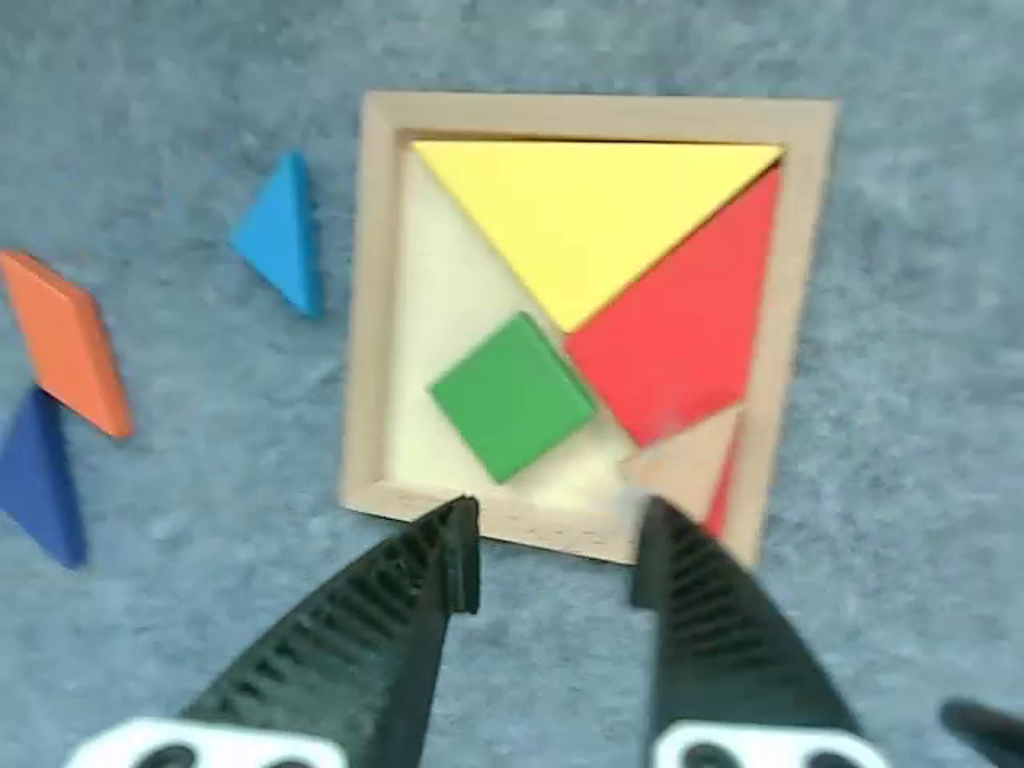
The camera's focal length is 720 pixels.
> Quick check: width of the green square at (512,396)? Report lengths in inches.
Around 1.5 inches.
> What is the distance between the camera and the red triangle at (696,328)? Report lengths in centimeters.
Around 18.3 centimeters.
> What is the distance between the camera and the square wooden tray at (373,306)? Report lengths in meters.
Around 0.208 meters.
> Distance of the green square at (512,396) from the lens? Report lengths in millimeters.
Around 197 millimeters.
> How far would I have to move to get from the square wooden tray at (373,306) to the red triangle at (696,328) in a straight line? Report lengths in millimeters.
Around 91 millimeters.
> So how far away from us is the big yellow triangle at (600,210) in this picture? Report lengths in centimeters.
Around 18.4 centimeters.
